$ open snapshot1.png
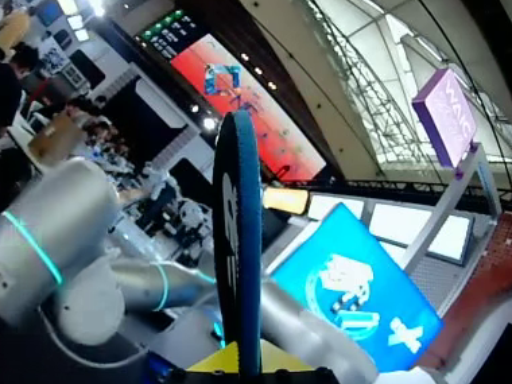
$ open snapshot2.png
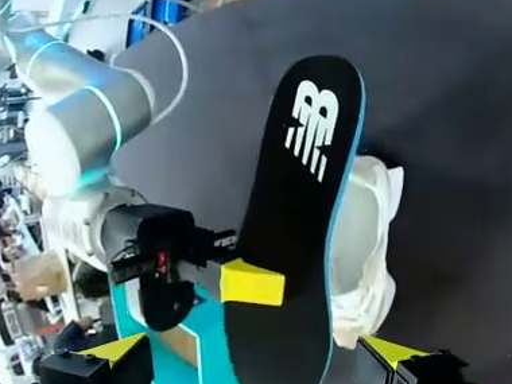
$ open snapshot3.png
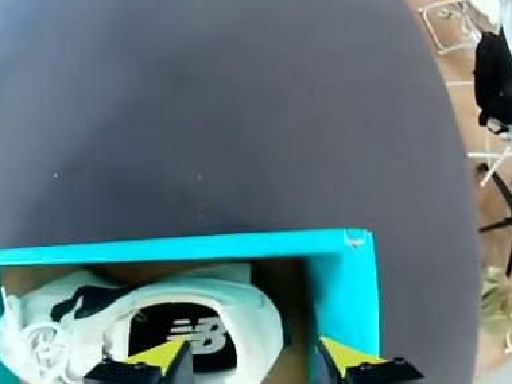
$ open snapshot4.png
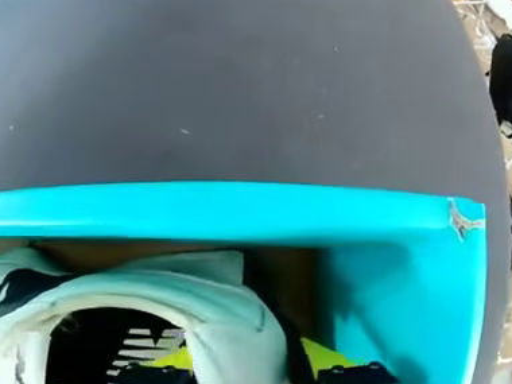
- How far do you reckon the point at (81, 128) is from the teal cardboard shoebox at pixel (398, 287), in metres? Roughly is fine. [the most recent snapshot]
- About 0.2 metres.
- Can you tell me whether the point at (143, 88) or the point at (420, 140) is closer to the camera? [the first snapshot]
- The point at (420, 140).
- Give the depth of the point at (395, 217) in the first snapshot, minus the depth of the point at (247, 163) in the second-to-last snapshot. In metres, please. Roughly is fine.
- 3.1 metres.
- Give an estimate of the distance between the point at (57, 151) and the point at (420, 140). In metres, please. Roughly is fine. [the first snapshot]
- About 6.1 metres.
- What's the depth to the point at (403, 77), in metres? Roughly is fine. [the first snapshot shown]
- About 5.3 metres.
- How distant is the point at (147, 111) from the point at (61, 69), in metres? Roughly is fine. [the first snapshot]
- About 2.6 metres.
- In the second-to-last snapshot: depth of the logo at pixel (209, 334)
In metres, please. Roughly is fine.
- About 0.2 metres.
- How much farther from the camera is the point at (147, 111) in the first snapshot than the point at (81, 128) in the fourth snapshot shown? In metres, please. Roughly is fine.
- 6.2 metres.
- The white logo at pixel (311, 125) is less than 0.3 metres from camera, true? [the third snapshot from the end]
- Yes.
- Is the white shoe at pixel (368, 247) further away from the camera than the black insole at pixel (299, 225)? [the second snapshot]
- Yes.
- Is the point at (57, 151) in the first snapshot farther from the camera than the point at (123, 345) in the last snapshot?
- Yes.
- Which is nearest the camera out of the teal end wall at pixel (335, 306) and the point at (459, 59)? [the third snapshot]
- The teal end wall at pixel (335, 306).
